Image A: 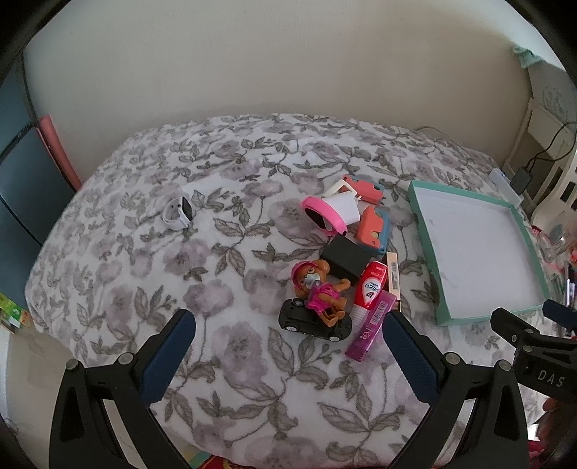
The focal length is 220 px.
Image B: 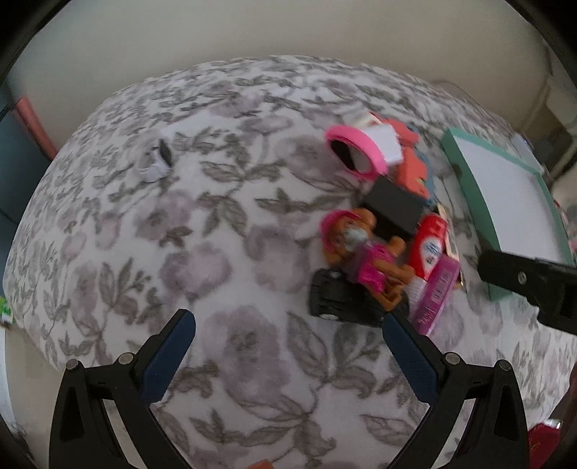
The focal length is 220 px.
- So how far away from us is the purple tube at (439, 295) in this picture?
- 13.4 cm
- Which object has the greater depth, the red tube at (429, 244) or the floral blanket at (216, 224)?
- the floral blanket
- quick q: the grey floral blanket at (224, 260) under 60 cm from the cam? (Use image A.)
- yes
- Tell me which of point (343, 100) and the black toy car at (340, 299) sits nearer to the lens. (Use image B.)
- the black toy car at (340, 299)
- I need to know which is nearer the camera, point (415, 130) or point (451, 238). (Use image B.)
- point (451, 238)
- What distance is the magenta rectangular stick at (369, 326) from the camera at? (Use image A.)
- 20.7 cm
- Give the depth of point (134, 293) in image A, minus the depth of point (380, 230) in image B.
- 8.7 cm
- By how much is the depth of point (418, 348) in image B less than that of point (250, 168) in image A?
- 30.4 cm
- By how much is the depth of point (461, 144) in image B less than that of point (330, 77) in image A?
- 21.6 cm
